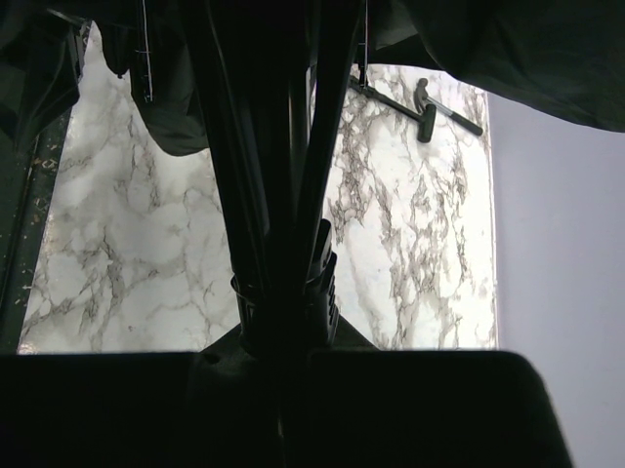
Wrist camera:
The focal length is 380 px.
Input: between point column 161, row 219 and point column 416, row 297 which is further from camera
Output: point column 416, row 297
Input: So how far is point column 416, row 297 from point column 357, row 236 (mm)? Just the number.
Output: 144
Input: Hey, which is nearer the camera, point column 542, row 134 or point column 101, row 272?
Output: point column 101, row 272
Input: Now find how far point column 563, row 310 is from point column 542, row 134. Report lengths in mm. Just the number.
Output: 311
